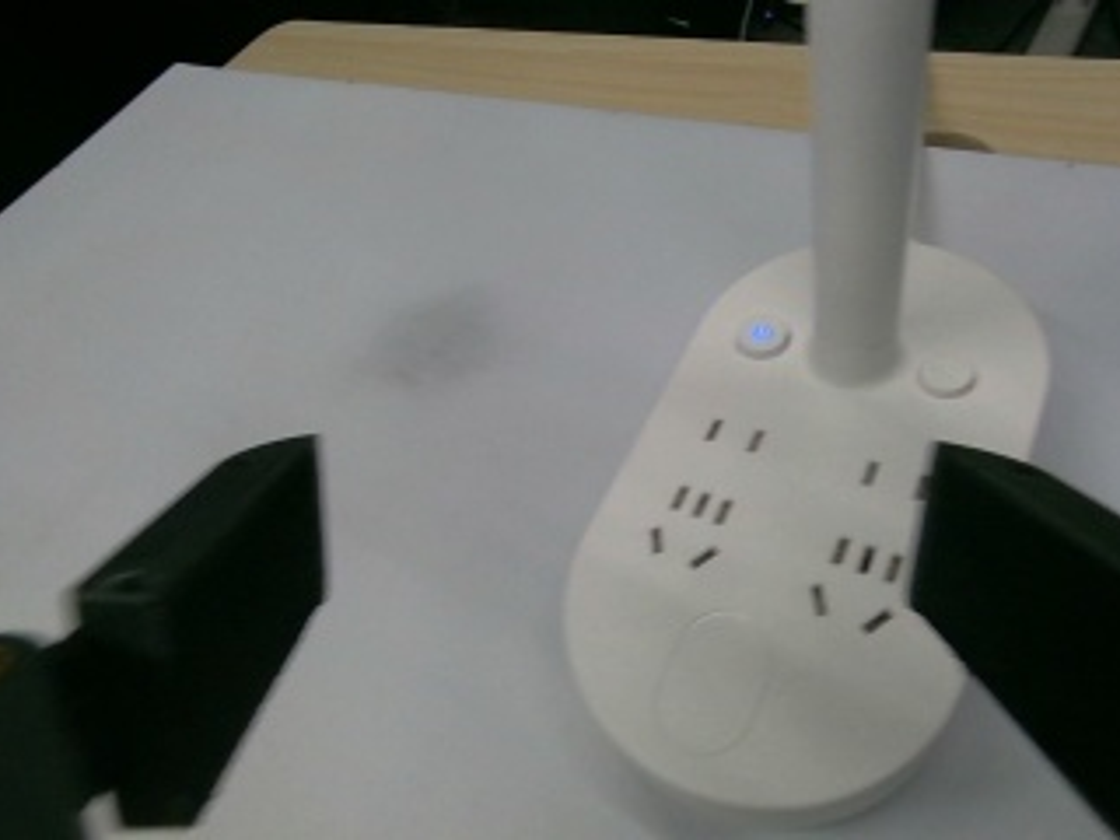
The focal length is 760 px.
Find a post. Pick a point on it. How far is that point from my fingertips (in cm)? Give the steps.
Where the fingertips would meet: at (600, 478), depth ≈ 11.2 cm
Post: at (859, 173), depth ≈ 16.0 cm
Forward = object depth − fingertip depth = 16.0 − 11.2 = 4.8 cm
Right of the fingertips ≈ 5.8 cm
Down from the fingertips ≈ -6.1 cm
Distance = √(forward² + right² + down²) = √(4.8² + 5.8² + (-6.1)²) = 9.7 cm
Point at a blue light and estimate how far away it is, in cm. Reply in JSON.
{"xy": [761, 330], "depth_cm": 22.9}
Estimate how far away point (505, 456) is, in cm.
27.2
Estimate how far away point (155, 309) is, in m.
0.395
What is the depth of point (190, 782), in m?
0.068
